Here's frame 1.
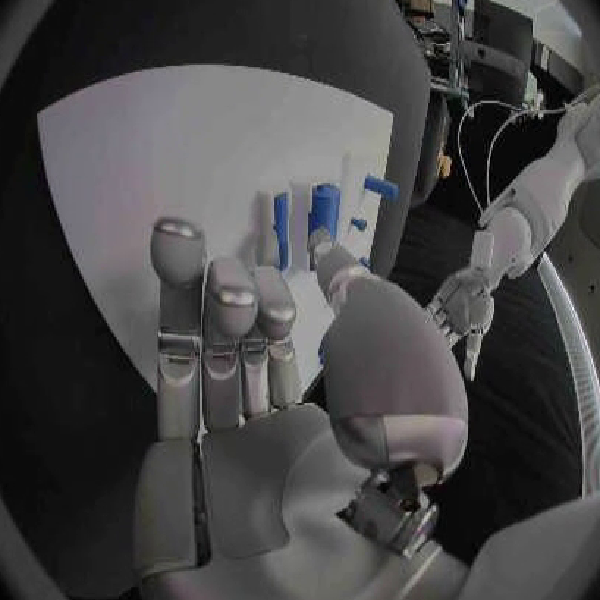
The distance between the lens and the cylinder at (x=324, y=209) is 6 inches.
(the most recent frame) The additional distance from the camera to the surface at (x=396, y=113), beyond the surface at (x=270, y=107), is 6 inches.
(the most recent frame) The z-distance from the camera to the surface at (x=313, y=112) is 5 inches.
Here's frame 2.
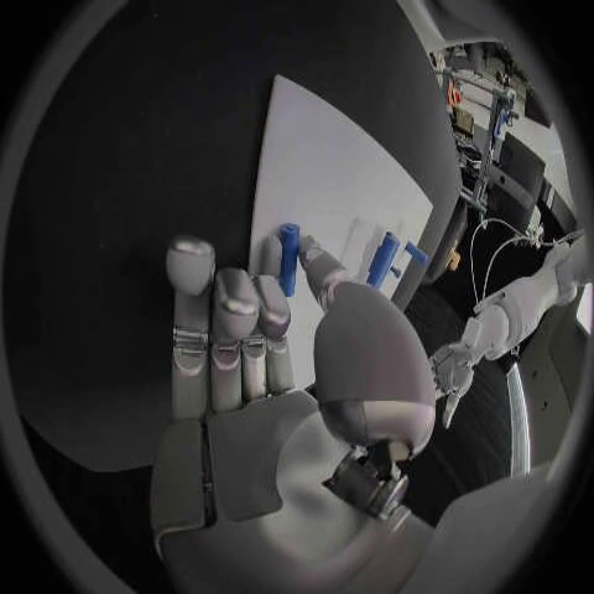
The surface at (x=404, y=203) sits 8 inches from the camera.
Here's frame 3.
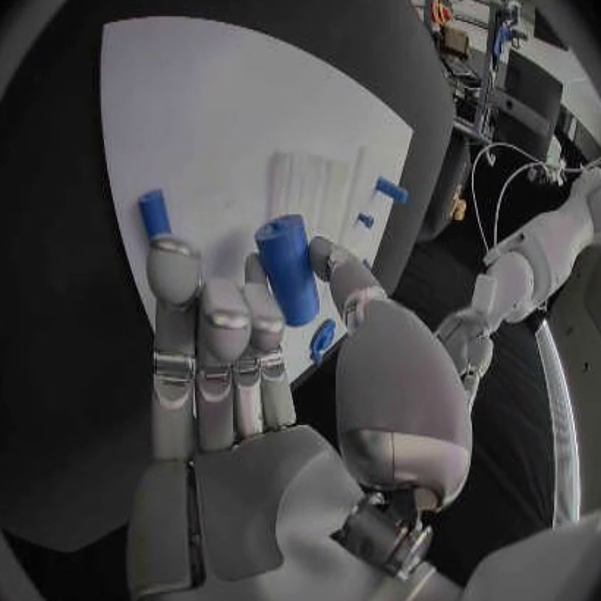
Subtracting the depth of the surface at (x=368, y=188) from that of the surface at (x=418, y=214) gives 10 inches.
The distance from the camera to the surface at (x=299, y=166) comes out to 6 inches.
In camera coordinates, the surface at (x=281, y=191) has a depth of 6 inches.
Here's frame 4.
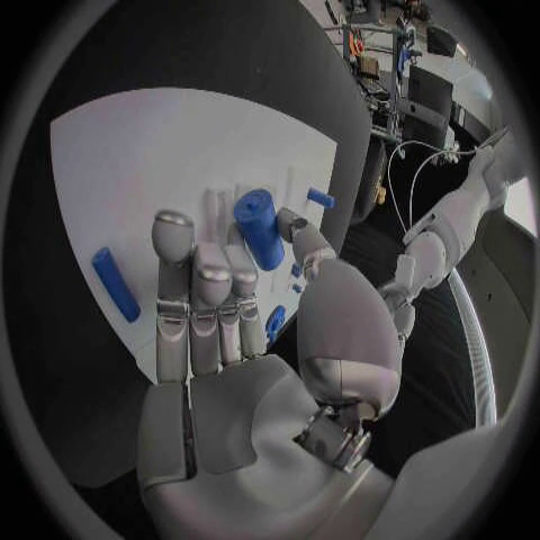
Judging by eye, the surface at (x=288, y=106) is 5 inches from the camera.
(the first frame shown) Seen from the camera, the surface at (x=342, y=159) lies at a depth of 7 inches.
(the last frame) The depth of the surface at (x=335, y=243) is 21 inches.
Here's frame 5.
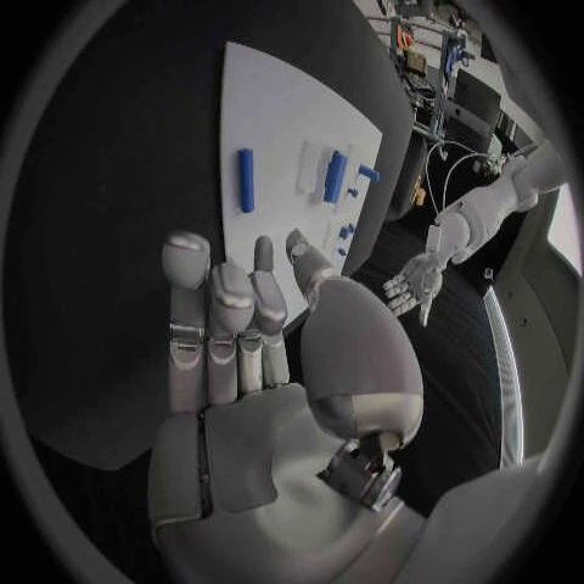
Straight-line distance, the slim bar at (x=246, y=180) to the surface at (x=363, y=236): 20 inches.
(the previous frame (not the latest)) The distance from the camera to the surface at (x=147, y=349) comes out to 5 inches.
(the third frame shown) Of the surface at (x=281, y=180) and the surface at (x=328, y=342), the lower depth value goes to the surface at (x=281, y=180).
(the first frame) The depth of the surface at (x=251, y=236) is 6 inches.
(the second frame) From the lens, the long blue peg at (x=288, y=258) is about 5 inches away.
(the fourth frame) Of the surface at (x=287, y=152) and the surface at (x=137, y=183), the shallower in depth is the surface at (x=137, y=183).
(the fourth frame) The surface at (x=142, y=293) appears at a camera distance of 4 inches.
